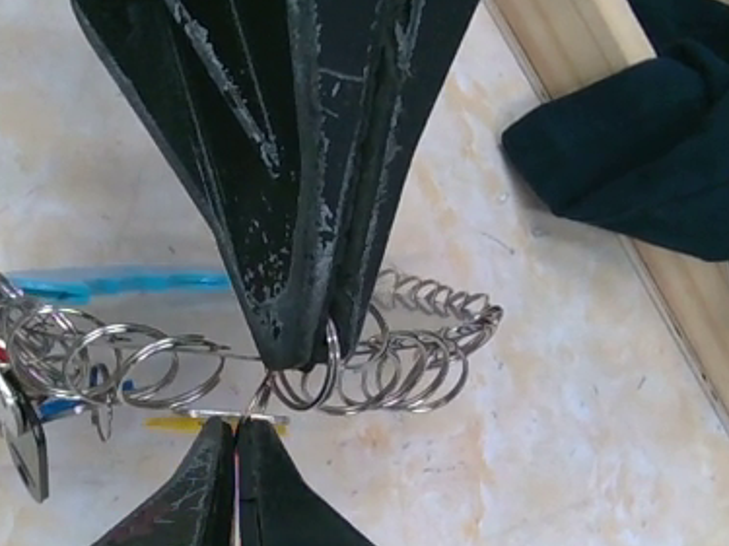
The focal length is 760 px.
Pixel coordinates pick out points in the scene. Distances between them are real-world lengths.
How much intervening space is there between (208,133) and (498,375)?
0.240 meters

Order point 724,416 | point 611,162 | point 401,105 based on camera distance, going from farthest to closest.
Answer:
1. point 724,416
2. point 611,162
3. point 401,105

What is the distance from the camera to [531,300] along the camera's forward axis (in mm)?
363

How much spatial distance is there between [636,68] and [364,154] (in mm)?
257

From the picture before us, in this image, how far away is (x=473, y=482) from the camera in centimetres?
33.1

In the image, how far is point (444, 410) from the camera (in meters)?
0.329

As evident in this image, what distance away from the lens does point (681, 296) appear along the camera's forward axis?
0.387 m

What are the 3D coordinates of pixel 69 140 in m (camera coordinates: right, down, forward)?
(-0.108, -0.049, 0.270)

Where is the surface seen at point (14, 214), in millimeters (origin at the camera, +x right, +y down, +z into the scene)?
(-123, -21, 256)

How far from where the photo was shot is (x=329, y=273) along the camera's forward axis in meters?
0.125

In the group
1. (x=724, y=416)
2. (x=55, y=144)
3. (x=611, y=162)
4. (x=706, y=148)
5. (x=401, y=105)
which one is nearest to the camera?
(x=401, y=105)

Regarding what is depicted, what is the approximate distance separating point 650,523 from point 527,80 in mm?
220

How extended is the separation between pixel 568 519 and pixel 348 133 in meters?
0.290

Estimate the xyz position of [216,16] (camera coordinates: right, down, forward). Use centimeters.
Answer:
(-2.3, -4.0, 11.9)

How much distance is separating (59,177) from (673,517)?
0.324 metres

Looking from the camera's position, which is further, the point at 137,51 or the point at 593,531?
the point at 593,531

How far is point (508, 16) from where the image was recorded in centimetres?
37.5

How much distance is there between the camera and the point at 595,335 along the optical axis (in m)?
0.379

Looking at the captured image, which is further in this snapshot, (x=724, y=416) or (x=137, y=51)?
(x=724, y=416)

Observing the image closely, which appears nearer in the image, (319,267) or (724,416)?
(319,267)

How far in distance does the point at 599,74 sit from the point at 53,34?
0.230m

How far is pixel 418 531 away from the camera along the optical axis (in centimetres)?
31.3

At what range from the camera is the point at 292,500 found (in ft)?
0.318
